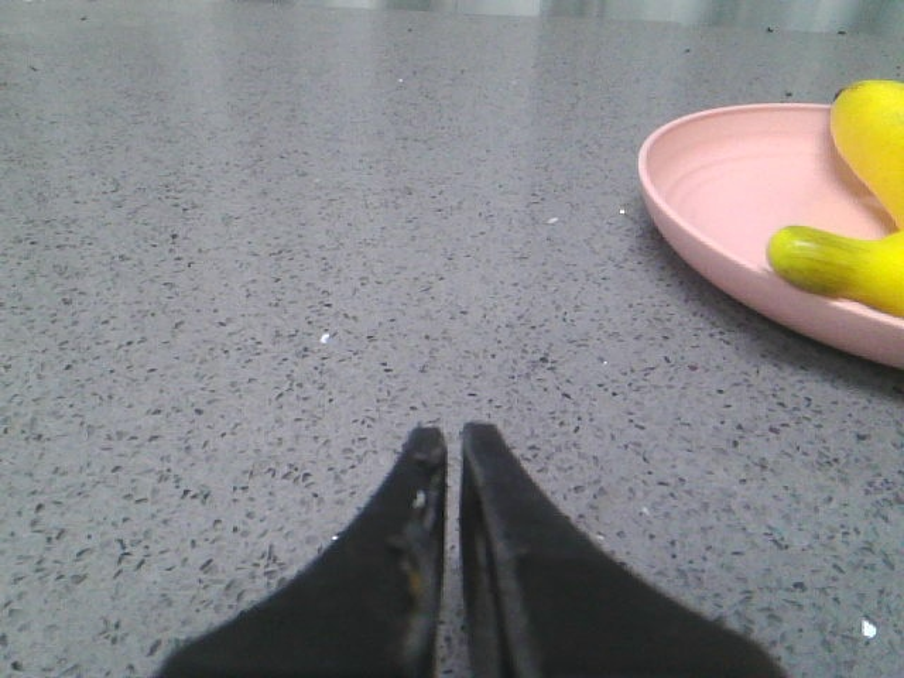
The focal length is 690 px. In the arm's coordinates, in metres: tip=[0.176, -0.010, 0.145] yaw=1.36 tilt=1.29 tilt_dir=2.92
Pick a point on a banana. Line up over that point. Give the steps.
Banana: pixel (848, 270)
Spot straight below the gripper: (430, 633)
Error right in the picture ≈ 0.110 m
Error up in the picture ≈ 0.089 m
Picture right, in the arm's axes = (cos(yaw), sin(yaw)) = (cos(1.36), sin(1.36)) = (0.209, 0.978)
Picture up, in the arm's axes = (-sin(yaw), cos(yaw)) = (-0.978, 0.209)
Move = error right × picture right + error up × picture up = 0.110 × (0.209, 0.978) + 0.089 × (-0.978, 0.209) = (-0.064, 0.126) m
New position = tip + move = (0.176, -0.010) + (-0.064, 0.126) = (0.112, 0.116) m
Distance to move = √((-0.064)² + 0.126²) = 0.141 m
Already lined up (within 0.02 m)? 0.141 ≥ 0.02, so no
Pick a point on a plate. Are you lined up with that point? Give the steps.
Plate: pixel (722, 185)
Spot straight below the gripper: (430, 633)
Error right in the picture ≈ 0.125 m
Error up in the picture ≈ 0.211 m
Picture right, in the arm's axes = (cos(yaw), sin(yaw)) = (cos(1.36), sin(1.36)) = (0.209, 0.978)
Picture up, in the arm's axes = (-sin(yaw), cos(yaw)) = (-0.978, 0.209)
Move = error right × picture right + error up × picture up = 0.125 × (0.209, 0.978) + 0.211 × (-0.978, 0.209) = (-0.180, 0.166) m
New position = tip + move = (0.176, -0.010) + (-0.180, 0.166) = (-0.004, 0.156) m
Distance to move = √((-0.180)² + 0.166²) = 0.245 m
Lined up (within 0.02 m)? 0.245 ≥ 0.02, so no
